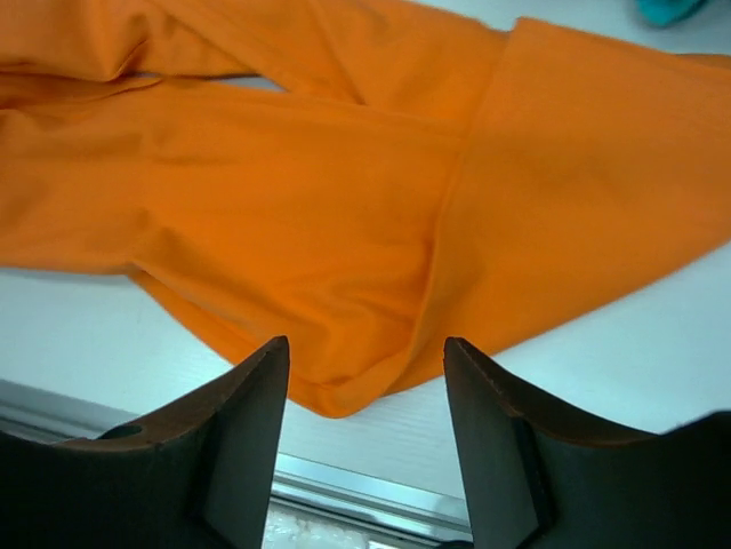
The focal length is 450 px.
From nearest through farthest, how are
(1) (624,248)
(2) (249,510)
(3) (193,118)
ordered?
(2) (249,510) < (1) (624,248) < (3) (193,118)

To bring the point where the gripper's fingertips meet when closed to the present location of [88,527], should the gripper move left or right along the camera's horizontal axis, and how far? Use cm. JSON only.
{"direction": "left", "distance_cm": 2.9}

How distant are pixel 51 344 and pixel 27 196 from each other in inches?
5.25

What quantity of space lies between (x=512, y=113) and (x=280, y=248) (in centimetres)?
19.4

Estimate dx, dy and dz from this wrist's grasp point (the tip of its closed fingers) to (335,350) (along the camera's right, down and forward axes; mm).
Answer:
(-24, 30, 180)

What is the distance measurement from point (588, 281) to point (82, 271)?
39.4 centimetres

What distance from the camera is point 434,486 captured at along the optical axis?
31.3cm

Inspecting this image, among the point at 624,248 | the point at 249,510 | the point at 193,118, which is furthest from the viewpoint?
the point at 193,118

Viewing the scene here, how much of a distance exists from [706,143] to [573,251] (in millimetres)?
109

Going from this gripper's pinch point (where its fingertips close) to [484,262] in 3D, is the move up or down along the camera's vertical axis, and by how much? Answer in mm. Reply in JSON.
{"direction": "up", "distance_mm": 34}

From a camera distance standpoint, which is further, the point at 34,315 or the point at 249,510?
the point at 34,315

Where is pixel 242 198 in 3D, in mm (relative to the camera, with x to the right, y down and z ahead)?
(-100, -62, 350)

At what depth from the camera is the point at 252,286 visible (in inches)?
13.54

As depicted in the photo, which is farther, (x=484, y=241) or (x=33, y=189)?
(x=33, y=189)

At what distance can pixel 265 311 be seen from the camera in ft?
1.122

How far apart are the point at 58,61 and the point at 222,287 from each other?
9.68 inches

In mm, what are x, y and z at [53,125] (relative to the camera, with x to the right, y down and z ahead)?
(-280, -134, 392)

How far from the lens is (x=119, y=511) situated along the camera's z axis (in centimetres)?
5.4

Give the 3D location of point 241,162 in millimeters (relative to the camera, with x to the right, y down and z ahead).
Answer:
(-101, -90, 351)

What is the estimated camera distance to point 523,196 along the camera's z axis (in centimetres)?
31.0

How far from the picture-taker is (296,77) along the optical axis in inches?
13.82

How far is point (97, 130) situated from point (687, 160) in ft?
1.492

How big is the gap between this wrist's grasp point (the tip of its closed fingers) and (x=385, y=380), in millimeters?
177

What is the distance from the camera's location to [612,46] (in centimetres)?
30.6

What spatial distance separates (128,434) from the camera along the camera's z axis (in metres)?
0.072

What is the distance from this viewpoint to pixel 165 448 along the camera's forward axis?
0.060 meters
